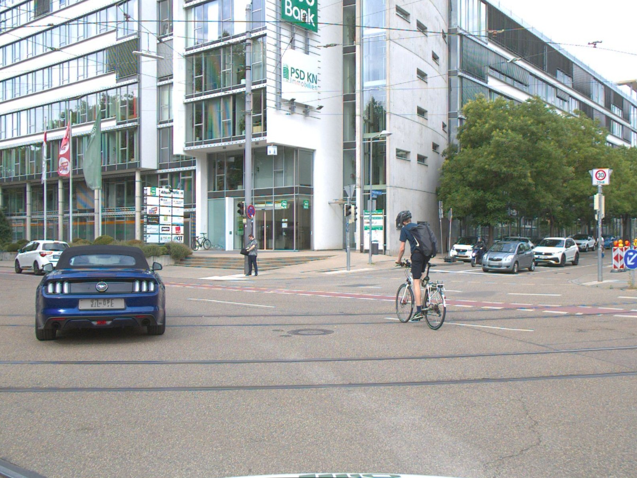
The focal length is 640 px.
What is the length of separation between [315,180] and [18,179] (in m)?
32.9

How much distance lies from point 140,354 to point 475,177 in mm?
35298

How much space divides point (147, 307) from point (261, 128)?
32502 millimetres

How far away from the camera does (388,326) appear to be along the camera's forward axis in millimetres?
11214

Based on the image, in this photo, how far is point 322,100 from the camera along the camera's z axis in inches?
1692

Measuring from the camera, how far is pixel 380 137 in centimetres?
4079

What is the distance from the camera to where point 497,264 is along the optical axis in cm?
3147

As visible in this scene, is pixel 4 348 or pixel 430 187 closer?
pixel 4 348

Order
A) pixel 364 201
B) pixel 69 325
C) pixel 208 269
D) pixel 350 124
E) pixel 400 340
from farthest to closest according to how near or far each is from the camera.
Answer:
pixel 350 124, pixel 364 201, pixel 208 269, pixel 400 340, pixel 69 325

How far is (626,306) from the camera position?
14.3 m

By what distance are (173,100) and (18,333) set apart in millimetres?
36114

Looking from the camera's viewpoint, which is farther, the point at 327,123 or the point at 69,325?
the point at 327,123

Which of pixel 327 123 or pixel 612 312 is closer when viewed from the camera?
pixel 612 312

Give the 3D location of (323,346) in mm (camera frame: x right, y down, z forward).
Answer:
(79, 1453, 9155)

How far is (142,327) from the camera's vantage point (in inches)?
355

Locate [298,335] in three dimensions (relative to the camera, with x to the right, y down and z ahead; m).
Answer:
(-0.32, 1.45, 10.14)

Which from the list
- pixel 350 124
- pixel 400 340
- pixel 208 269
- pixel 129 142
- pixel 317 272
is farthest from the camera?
pixel 129 142

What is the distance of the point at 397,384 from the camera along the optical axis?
669cm

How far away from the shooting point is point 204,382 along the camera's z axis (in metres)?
6.80

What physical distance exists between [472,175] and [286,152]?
12157 mm

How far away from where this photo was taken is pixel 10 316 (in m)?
12.9

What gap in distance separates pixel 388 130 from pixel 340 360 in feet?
109

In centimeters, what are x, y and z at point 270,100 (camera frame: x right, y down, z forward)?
(-295, -806, 3927)
